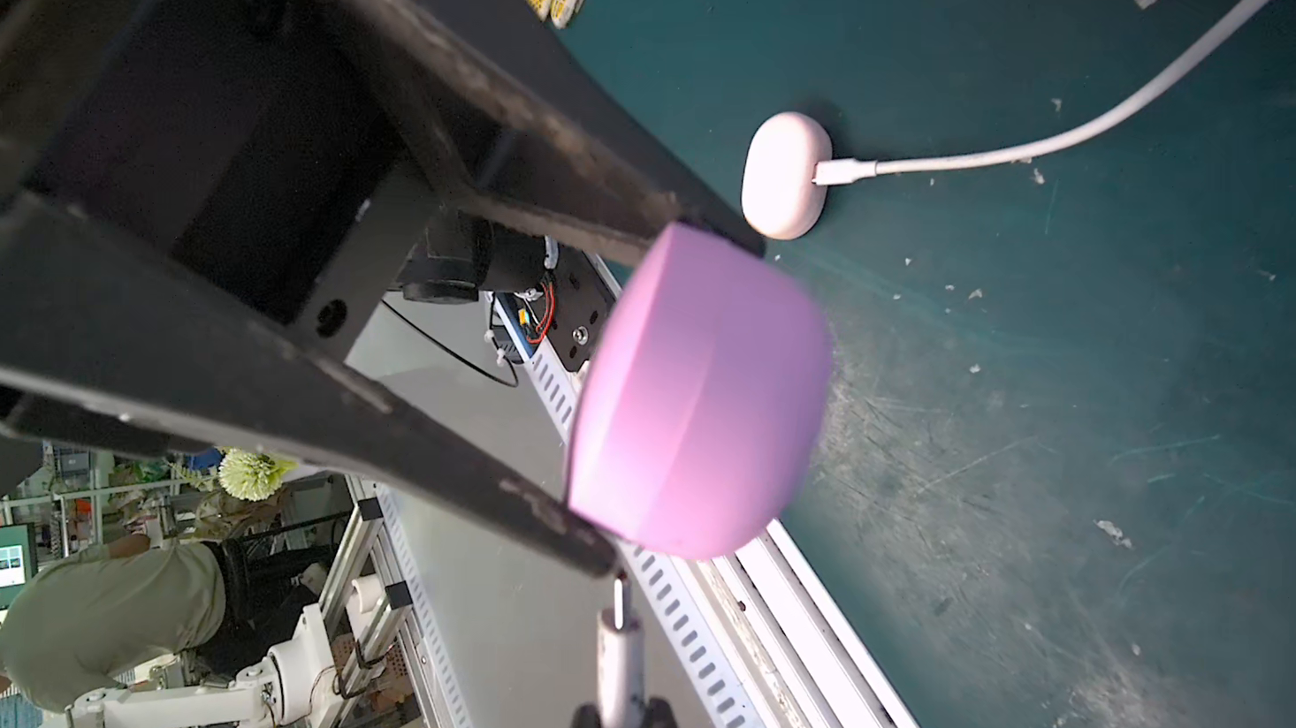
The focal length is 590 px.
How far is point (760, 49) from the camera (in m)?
0.342
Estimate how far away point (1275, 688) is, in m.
0.207
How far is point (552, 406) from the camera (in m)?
0.503
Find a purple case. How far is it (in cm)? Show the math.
Pixel: (699, 396)
Endpoints: (646, 549), (761, 259)
Apparent span = √((761 - 646)² + (549 - 259)²) = 312 px
True span ≈ 3.5 cm
Distance = focal length · true span / apparent span = 590 · 3.5 / 312 = 6.6 cm
